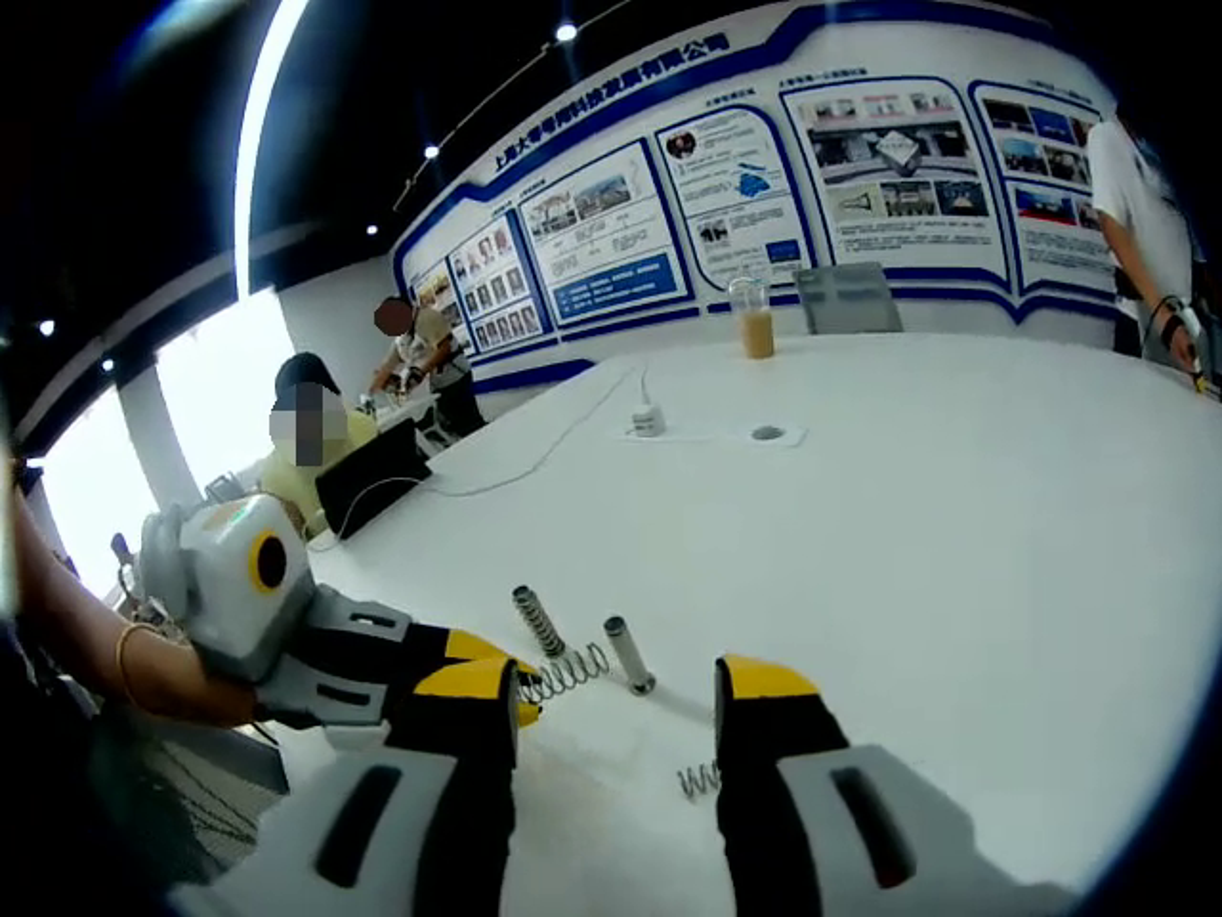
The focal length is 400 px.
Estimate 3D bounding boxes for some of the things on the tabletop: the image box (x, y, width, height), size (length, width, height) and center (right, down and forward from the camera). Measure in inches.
metal cylinder: [603, 615, 54, 80]; [0.4, 0.3, 2.2]; [0.4, 4.3, 7.7] in

